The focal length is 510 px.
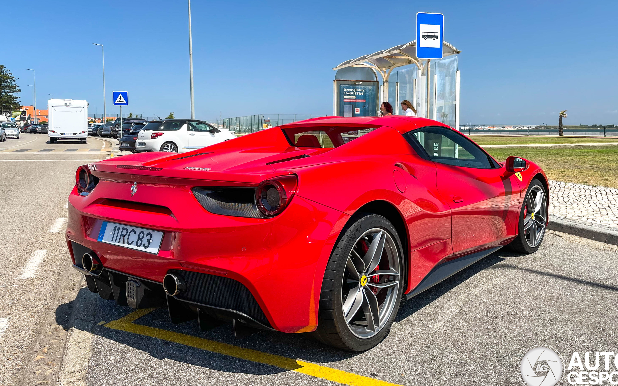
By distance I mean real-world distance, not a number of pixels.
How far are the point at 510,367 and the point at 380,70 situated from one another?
1273cm

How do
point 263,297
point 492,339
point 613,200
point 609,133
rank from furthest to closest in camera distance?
point 609,133, point 613,200, point 492,339, point 263,297

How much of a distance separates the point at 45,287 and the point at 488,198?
3.54 metres

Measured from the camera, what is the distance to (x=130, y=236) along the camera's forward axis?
2.67m

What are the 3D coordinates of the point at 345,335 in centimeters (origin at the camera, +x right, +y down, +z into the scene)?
(19, 75, 264)

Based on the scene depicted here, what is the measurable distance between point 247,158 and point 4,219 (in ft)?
17.0

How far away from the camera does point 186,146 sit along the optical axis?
19.4 metres

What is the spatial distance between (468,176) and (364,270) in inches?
55.9

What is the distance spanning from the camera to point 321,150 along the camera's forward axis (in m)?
3.37

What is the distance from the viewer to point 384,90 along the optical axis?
1466 cm

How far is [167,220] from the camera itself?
98.8 inches

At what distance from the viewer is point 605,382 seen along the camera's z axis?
2.51 metres

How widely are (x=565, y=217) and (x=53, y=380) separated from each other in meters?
5.89

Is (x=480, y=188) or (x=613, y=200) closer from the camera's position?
(x=480, y=188)

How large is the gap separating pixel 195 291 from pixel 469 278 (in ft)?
8.47

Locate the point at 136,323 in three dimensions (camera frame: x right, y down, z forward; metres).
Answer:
(-1.10, 0.83, 3.23)

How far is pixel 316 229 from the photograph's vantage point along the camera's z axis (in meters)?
2.40

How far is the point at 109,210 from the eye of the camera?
2824mm

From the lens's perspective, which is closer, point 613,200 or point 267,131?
point 267,131

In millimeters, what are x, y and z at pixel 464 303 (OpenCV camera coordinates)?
(1111, 789, 3602)

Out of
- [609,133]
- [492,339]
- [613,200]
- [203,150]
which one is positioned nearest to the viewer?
[492,339]

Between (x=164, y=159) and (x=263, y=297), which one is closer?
(x=263, y=297)

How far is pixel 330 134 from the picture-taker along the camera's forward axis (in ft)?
12.9
